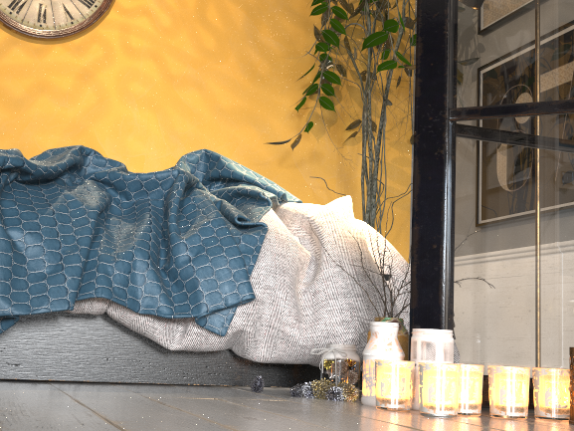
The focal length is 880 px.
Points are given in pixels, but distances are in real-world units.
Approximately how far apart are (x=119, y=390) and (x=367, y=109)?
280 centimetres

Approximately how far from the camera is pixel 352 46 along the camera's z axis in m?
5.01

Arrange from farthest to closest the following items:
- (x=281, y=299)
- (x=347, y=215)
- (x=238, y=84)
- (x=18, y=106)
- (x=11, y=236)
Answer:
(x=238, y=84)
(x=18, y=106)
(x=347, y=215)
(x=281, y=299)
(x=11, y=236)

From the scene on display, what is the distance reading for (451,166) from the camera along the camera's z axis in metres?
2.01

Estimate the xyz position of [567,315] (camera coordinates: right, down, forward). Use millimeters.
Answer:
(587, 208, 1850)

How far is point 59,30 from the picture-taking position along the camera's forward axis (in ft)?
14.4

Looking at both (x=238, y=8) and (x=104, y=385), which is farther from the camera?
(x=238, y=8)

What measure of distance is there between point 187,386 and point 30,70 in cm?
261

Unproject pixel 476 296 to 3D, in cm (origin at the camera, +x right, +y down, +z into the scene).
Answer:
(42, 18, 194)

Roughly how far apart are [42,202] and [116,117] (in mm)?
2343

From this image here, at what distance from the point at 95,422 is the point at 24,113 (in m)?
3.35

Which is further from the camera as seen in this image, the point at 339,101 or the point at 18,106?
the point at 339,101

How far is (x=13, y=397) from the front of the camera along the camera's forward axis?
1635 mm

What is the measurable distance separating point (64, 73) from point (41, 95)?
6.4 inches

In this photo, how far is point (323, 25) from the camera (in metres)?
4.47

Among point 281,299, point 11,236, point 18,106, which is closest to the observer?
point 11,236

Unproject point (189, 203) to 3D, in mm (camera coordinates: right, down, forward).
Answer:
(-263, -33, 2370)

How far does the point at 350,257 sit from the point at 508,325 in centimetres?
59

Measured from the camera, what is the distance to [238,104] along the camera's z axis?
4.73 metres

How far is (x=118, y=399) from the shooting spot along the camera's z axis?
67.2 inches

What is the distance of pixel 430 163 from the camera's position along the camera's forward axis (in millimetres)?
2017

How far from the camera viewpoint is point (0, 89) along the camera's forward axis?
431 centimetres

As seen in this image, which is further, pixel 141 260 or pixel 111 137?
pixel 111 137
